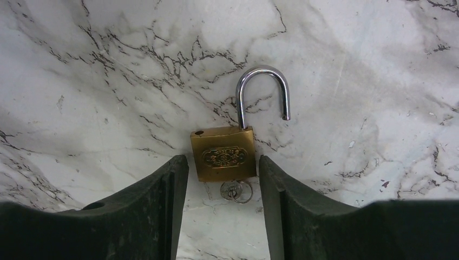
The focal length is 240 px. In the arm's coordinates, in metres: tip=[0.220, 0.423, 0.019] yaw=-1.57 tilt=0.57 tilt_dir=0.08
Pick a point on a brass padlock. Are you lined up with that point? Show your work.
Brass padlock: pixel (223, 154)
Where the gripper would land: (222, 161)
Error right in the picture ≈ 0.001 m
Error up in the picture ≈ 0.007 m
Picture right, in the arm's axes = (cos(yaw), sin(yaw)) = (cos(-1.57), sin(-1.57)) = (0.001, -1.000)
Picture up, in the arm's axes = (-sin(yaw), cos(yaw)) = (1.000, 0.001)
Move = error right · picture right + error up · picture up = 0.001 · (0.001, -1.000) + 0.007 · (1.000, 0.001) = (0.007, -0.001) m
Target = tip + move = (0.220, 0.423) + (0.007, -0.001) = (0.227, 0.422) m
Distance to move = √(0.007² + (-0.001)²) = 0.007 m
Lined up (within 0.02 m)? 0.007 < 0.02, so yes
